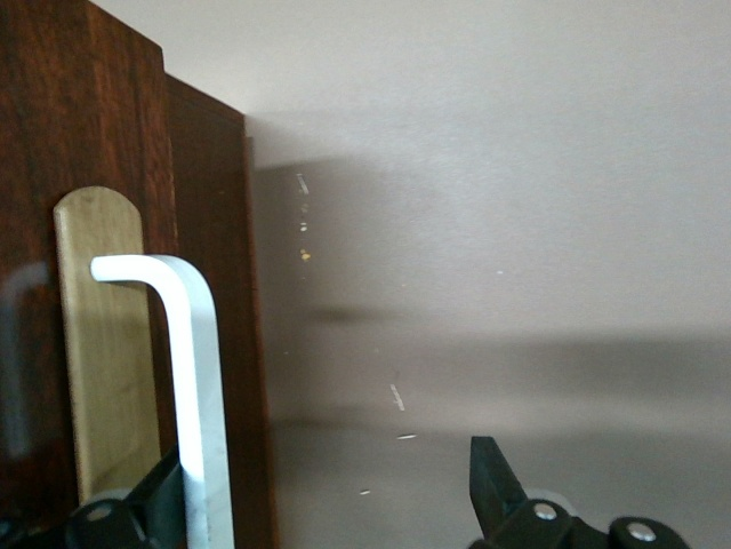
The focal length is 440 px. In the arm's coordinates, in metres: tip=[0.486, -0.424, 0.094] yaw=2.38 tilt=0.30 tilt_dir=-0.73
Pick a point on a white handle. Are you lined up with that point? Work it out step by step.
White handle: pixel (192, 379)
Where the gripper would land: (402, 367)
Gap right in the picture: about -0.024 m
Gap up in the picture: about 0.039 m, after correcting for the viewing angle (in raw pixels, the point is below the landing spot)
Picture right, in the arm's axes = (cos(yaw), sin(yaw)) = (cos(2.38), sin(2.38)) = (-0.724, 0.690)
Picture up, in the arm's axes = (-sin(yaw), cos(yaw)) = (-0.690, -0.724)
Move = gap right * picture right + gap up * picture up = -0.024 * (-0.724, 0.690) + 0.039 * (-0.690, -0.724) = (-0.010, -0.045) m
Target = tip + move = (0.486, -0.424) + (-0.010, -0.045) = (0.476, -0.469) m
Distance to move = sqrt((-0.010)^2 + (-0.045)^2) = 0.046 m
Lined up (within 0.02 m)? 0.046 >= 0.02, so no
